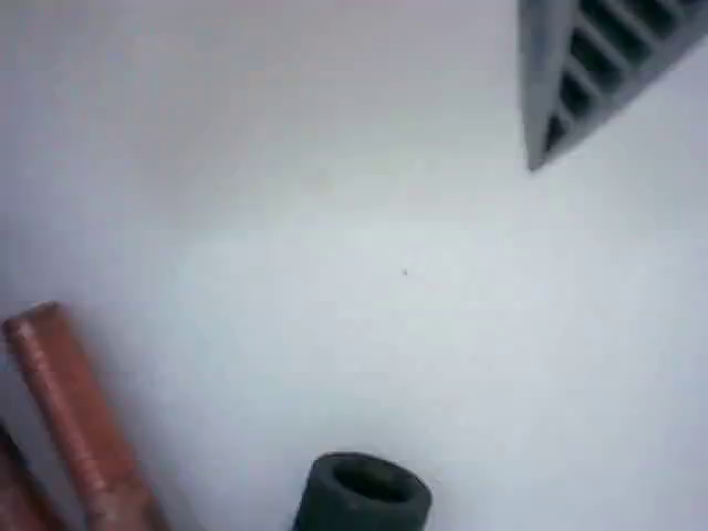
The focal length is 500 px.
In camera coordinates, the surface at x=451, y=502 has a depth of 0.147 m.
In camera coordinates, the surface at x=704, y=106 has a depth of 0.157 m.
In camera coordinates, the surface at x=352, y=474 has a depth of 0.147 m.
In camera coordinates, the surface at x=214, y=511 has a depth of 0.150 m.
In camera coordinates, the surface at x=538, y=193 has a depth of 0.157 m.
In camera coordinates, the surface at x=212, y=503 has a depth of 0.150 m.
